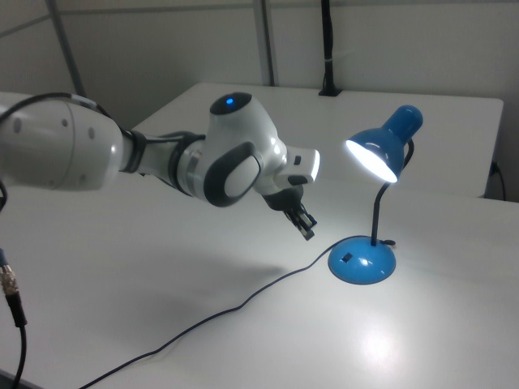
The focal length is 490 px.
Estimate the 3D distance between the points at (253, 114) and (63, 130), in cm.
29.3
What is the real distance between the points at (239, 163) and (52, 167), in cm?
27.4
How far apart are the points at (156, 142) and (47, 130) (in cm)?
24.9
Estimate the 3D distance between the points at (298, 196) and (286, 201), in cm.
2.6
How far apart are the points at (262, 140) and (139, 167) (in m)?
0.196
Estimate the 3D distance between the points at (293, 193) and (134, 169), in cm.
27.8
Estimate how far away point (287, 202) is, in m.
0.875
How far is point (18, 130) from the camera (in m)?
0.528
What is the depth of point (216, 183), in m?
0.735
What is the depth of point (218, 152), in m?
0.739
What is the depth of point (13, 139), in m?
0.526
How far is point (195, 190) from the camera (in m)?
0.762
